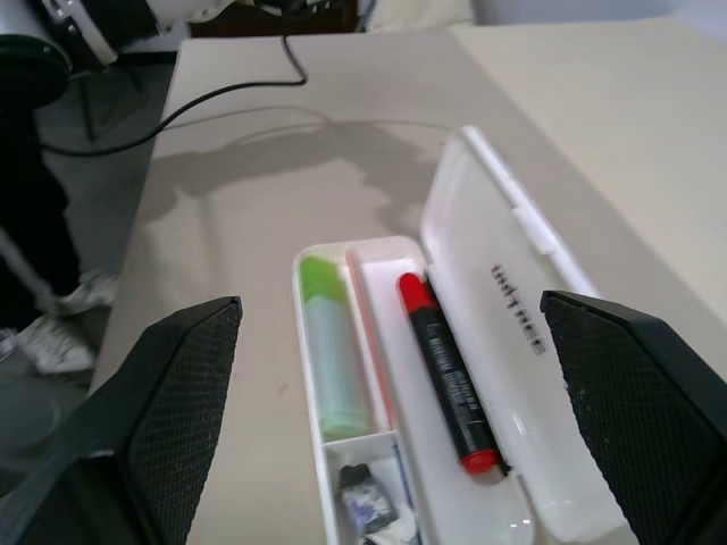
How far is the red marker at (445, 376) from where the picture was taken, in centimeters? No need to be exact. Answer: approximately 24 centimeters
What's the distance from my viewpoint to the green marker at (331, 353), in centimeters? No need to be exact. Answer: approximately 25 centimeters
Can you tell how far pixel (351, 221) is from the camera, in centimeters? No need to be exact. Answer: approximately 36 centimeters
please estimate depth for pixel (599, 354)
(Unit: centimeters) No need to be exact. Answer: approximately 8 centimeters
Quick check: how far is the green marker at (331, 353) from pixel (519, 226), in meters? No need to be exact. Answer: approximately 0.12 meters
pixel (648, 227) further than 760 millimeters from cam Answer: nope
